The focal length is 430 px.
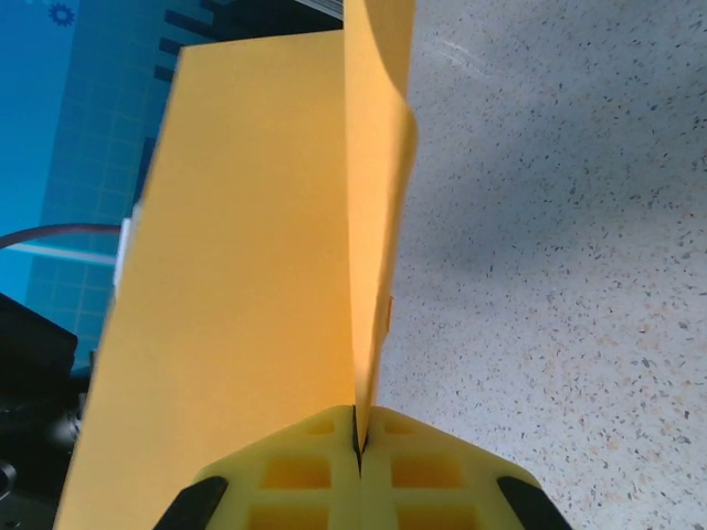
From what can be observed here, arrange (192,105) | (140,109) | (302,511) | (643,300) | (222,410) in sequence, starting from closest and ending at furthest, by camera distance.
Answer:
(302,511), (222,410), (192,105), (643,300), (140,109)

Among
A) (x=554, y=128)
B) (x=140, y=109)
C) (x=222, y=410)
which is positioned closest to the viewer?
(x=222, y=410)

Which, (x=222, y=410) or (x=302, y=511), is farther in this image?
(x=222, y=410)

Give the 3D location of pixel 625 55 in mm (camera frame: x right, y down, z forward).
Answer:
(169, -133, 266)

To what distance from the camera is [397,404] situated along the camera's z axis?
435 millimetres

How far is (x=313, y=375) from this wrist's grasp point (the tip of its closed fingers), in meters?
0.04

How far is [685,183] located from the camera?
0.729 feet

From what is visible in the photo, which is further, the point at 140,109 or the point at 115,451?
the point at 140,109

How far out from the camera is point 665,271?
224 mm

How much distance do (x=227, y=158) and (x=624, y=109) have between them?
0.793 ft

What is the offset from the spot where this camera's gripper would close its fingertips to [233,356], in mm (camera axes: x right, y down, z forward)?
(-39, -8, 42)

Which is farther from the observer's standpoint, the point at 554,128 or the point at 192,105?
the point at 554,128

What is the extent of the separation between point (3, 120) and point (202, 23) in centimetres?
31.1

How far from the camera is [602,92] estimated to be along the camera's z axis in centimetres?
27.7

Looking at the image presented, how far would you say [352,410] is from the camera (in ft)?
0.28

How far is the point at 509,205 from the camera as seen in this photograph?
13.31 inches

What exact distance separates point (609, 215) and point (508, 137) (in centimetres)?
12.3

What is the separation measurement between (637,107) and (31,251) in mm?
715

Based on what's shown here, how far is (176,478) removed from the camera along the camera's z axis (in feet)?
0.41

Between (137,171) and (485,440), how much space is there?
60.2cm

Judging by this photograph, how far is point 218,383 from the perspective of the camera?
133 millimetres

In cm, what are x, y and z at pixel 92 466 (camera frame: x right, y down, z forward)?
(-8.3, 6.3, 13.6)

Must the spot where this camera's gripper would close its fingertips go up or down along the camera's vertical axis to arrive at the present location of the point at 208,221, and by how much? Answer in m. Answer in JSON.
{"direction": "up", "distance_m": 0.052}

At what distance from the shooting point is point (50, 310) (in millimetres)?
614

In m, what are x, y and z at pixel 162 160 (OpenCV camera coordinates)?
(-0.074, -0.042, 0.165)

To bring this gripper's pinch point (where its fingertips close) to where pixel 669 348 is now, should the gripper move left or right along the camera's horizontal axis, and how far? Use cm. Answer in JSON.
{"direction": "right", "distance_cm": 15.7}

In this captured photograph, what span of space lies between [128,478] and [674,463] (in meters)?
0.24
